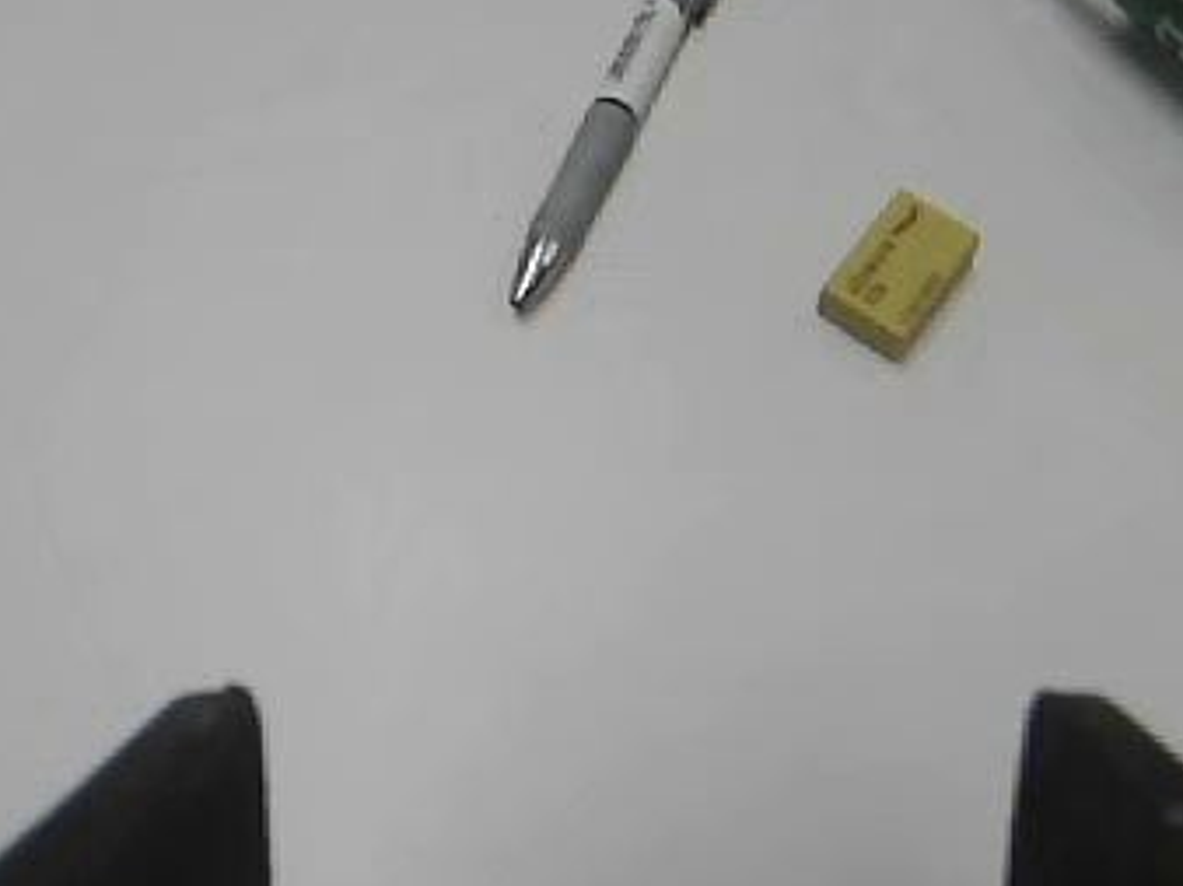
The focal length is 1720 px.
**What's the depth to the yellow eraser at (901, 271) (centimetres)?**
37.0 centimetres

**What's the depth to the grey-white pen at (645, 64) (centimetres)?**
39.6 centimetres

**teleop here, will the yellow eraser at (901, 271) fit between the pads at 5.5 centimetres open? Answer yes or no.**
yes

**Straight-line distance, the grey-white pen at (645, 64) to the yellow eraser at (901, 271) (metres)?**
0.078 metres

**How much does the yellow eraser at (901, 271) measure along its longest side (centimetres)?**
3.5 centimetres

